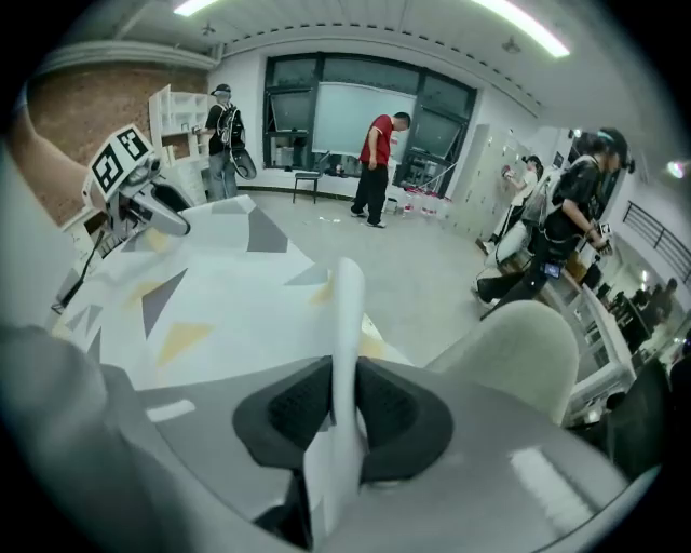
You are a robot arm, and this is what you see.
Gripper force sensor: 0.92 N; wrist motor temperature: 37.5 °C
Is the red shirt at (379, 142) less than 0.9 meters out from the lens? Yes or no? No
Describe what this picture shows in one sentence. A wide fisheye view from a gripper with black fingers holding a pale fabric with a geometric pattern, in a white room where several people are standing or walking around.
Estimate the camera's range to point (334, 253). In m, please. I'd say 1.57 meters.
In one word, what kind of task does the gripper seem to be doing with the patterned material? Folding
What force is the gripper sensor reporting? The gripper force sensor reports 0.92 N.
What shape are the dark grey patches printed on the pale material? Mostly triangular, with straight edges
